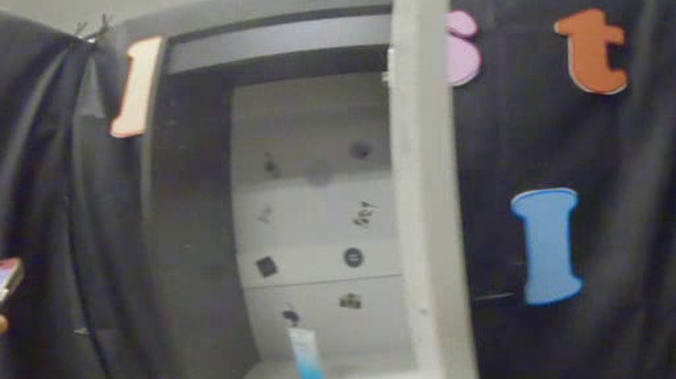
The small upright blue-and-white tube seen at (x=307, y=366) sits fifty-six centimetres from the camera.
Along the camera's viewing axis, the tall dark-framed cabinet seen at (x=273, y=194) is eighty-six centimetres out.
The distance between the lens and point (x=214, y=130) is eighty-one centimetres.
Along the camera's viewing axis, point (x=274, y=361) is seventy-nine centimetres out.
The z-distance from the camera to point (x=544, y=375) is eighty-three centimetres.
Point (x=672, y=246) has a depth from the camera of seventy-five centimetres.
Relative to the camera, point (x=569, y=94) sits at a depth of eighty-six centimetres.
